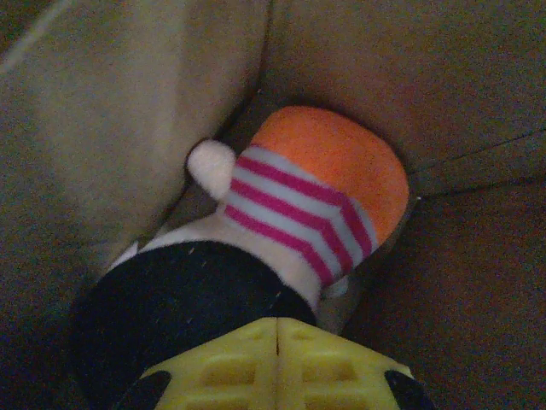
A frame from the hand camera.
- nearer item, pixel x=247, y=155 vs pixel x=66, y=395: pixel x=247, y=155
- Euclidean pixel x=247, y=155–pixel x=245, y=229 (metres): 0.034
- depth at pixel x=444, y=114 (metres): 0.131
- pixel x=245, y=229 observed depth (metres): 0.144
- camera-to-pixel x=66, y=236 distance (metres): 0.101
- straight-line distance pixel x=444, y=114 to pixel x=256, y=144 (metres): 0.079
